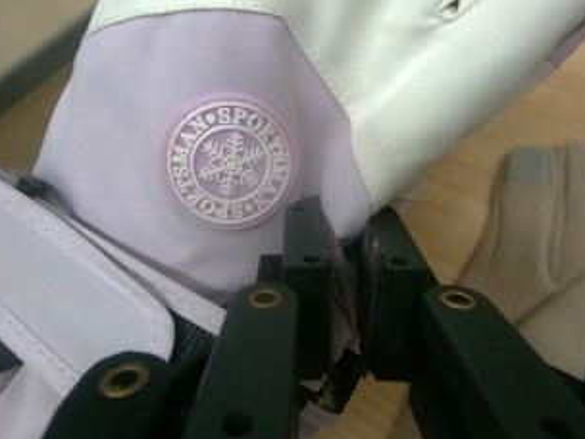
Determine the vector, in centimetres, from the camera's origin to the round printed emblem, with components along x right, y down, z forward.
(-1.4, -1.2, 8.8)

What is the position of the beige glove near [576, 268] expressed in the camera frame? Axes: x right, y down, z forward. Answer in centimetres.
(11.7, 2.2, 17.4)

